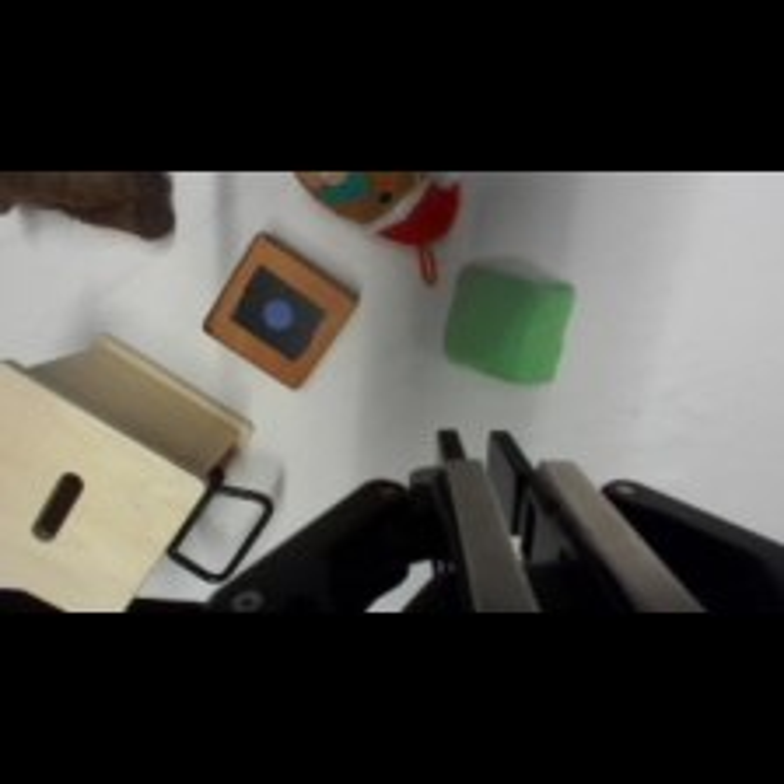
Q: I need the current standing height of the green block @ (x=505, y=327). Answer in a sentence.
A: The green block @ (x=505, y=327) rises 1.9 inches from the table.
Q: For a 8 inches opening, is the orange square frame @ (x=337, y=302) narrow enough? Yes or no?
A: Yes
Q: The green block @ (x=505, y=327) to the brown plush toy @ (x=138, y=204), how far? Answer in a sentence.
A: Between the green block @ (x=505, y=327) and the brown plush toy @ (x=138, y=204), the distance is 11.5 inches.
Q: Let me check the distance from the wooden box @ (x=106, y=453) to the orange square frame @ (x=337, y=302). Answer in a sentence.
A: From the wooden box @ (x=106, y=453) to the orange square frame @ (x=337, y=302) it is 7.5 inches.
